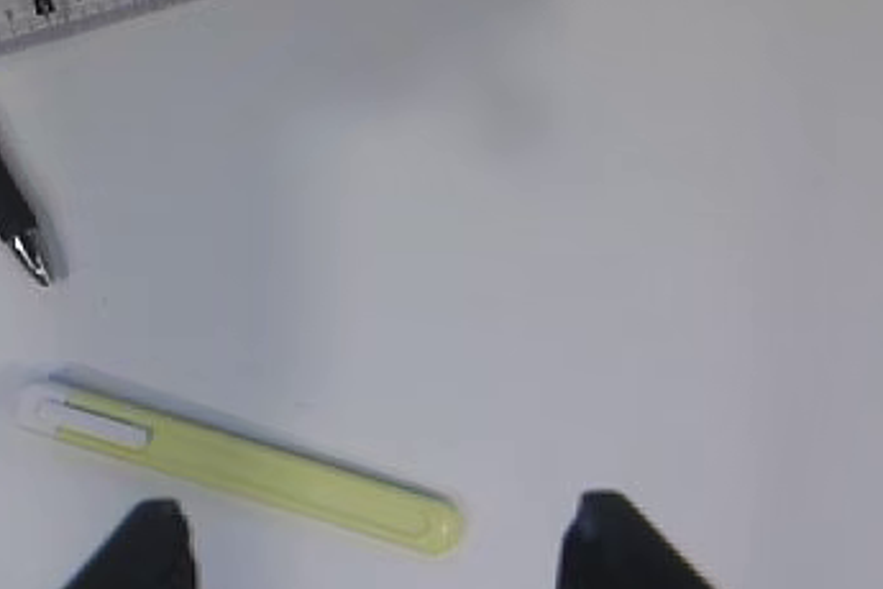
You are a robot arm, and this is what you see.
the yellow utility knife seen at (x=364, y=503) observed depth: 0.35 metres
